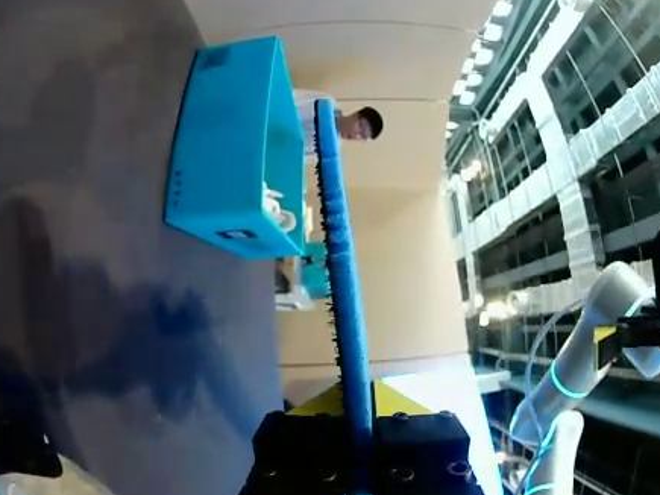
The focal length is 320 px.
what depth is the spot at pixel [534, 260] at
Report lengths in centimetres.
546.1 cm
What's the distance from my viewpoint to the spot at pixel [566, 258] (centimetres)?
450.4 cm
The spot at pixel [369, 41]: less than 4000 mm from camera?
yep
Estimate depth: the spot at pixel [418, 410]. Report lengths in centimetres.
7.8 cm
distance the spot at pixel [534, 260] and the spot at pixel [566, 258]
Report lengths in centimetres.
96.0 cm
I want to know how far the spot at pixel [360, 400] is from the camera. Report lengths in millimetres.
70 mm
